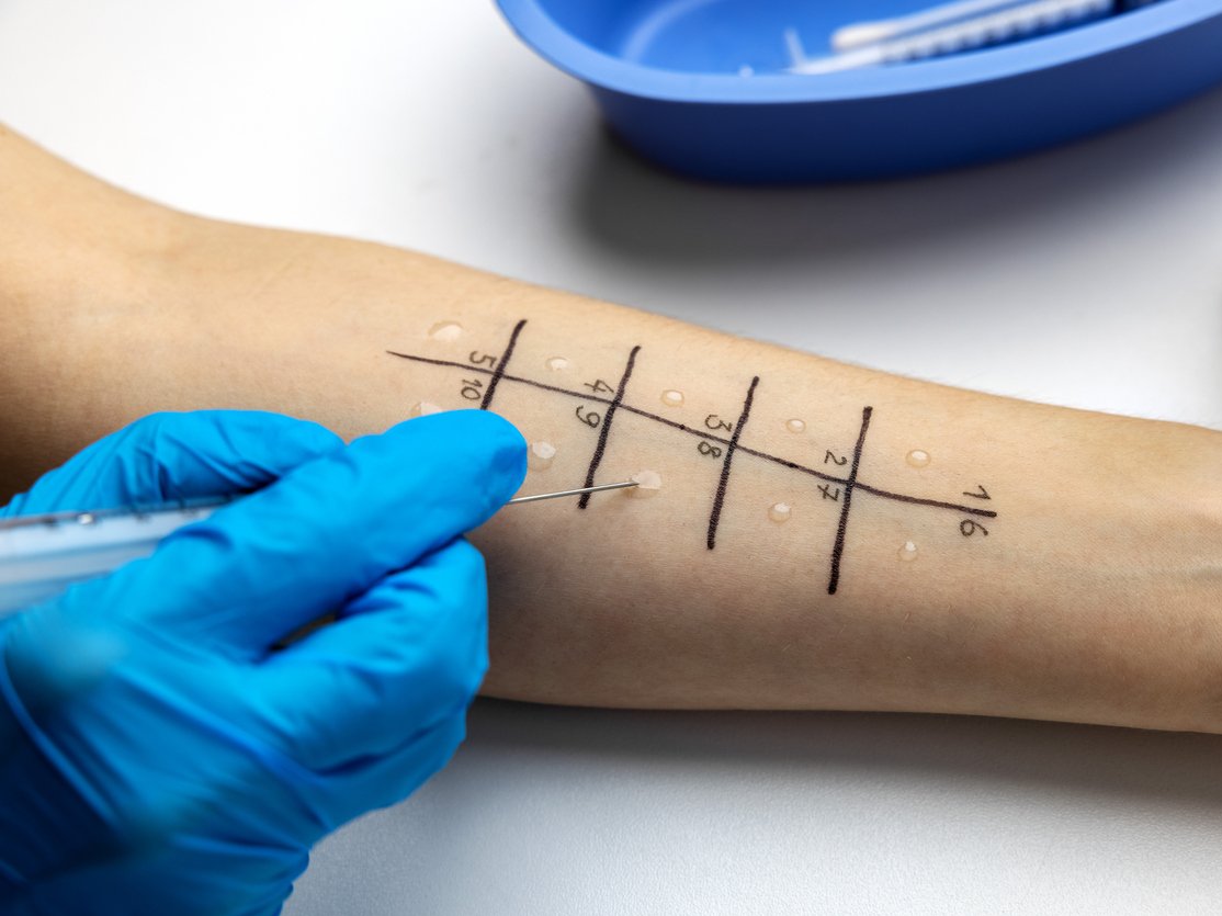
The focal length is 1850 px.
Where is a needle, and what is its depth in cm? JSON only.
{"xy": [574, 493], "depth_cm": 38.5}
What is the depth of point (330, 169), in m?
0.501
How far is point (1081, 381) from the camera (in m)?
0.436
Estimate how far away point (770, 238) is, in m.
0.469
